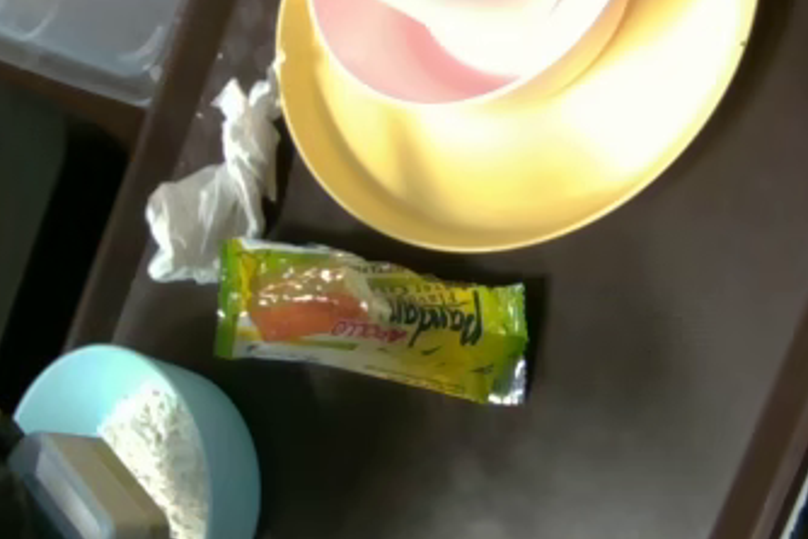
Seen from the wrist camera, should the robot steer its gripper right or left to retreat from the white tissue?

right

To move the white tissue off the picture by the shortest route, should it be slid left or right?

left

